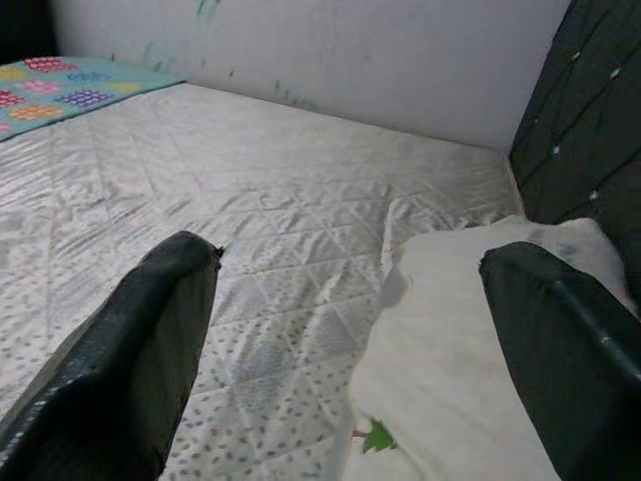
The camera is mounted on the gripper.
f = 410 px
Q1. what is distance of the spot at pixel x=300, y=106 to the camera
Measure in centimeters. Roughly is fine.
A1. ~144 cm

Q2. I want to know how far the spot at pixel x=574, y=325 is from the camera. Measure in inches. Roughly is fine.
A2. ~3 in

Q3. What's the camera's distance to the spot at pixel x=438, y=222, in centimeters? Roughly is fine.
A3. ~88 cm

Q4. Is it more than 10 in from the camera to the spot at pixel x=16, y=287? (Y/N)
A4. Y

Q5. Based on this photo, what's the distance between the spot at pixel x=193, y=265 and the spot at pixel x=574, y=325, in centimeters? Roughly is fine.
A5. ~7 cm

